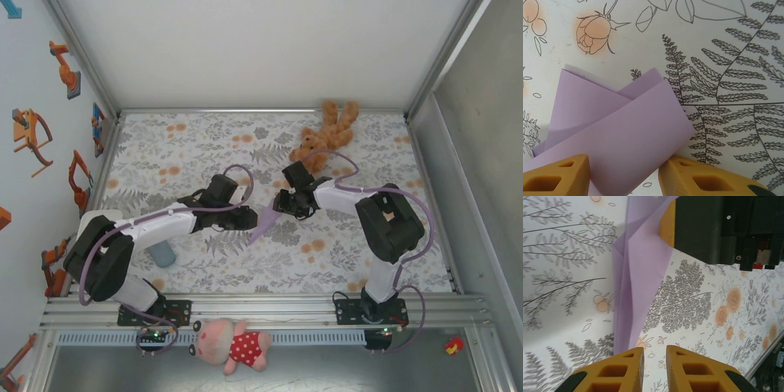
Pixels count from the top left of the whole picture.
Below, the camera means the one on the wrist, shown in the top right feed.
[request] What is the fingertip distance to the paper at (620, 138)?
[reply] 1.8 cm
